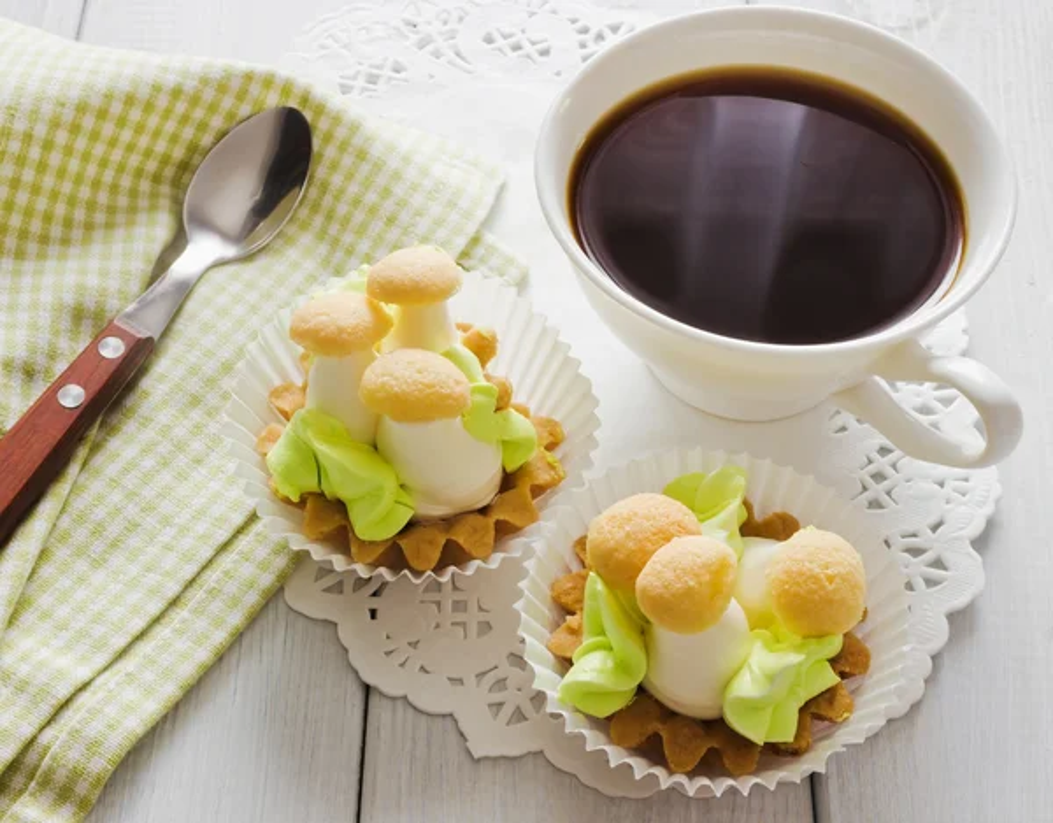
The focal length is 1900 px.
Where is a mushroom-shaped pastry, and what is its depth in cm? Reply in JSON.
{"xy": [692, 625], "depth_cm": 35.7}
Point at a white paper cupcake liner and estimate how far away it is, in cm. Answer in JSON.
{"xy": [766, 500], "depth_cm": 40.9}
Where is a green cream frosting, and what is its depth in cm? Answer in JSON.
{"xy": [339, 474], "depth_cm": 38.9}
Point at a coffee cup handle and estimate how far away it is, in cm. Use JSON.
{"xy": [918, 430], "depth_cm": 40.3}
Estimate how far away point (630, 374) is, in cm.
43.9
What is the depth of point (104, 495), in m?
0.421
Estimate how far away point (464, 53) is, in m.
0.493
